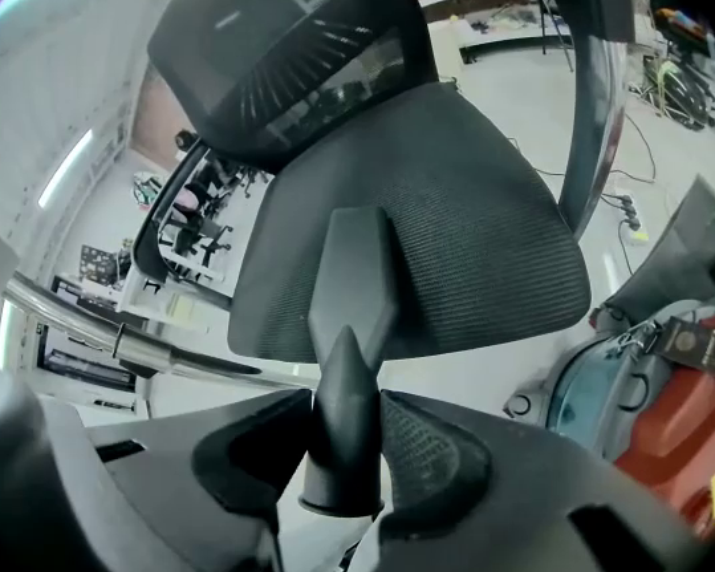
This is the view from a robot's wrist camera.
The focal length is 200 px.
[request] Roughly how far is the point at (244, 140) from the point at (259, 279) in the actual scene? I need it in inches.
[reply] 13.0
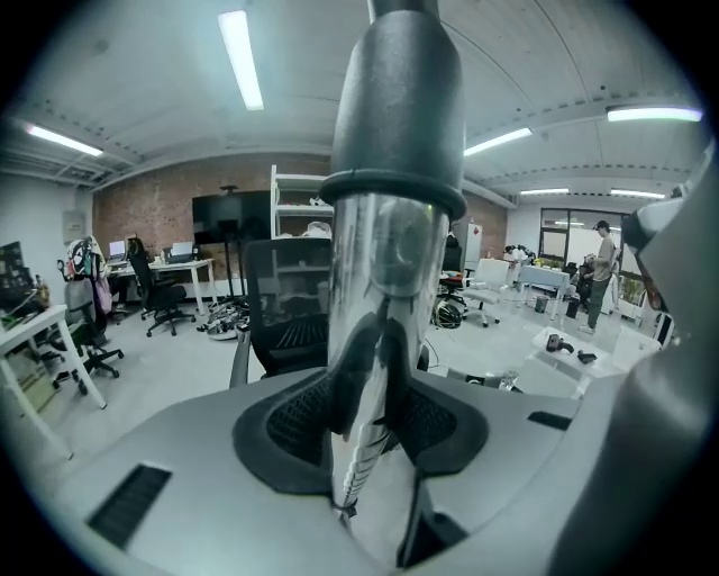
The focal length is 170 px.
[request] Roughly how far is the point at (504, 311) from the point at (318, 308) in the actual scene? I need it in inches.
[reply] 137.2
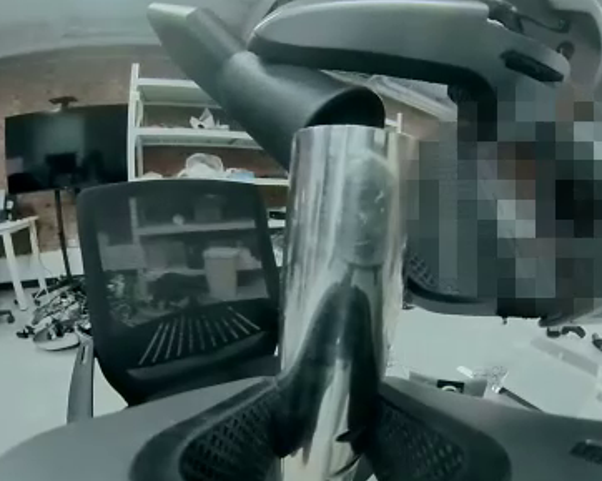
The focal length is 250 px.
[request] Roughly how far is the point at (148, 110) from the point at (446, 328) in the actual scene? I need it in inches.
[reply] 143.5
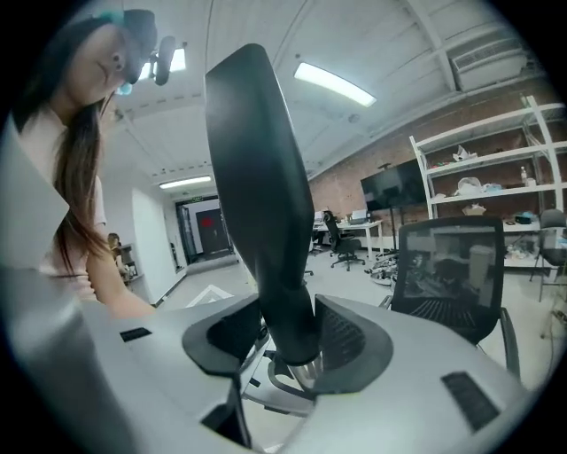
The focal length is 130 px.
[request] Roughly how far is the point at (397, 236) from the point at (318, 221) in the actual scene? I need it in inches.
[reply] 98.3
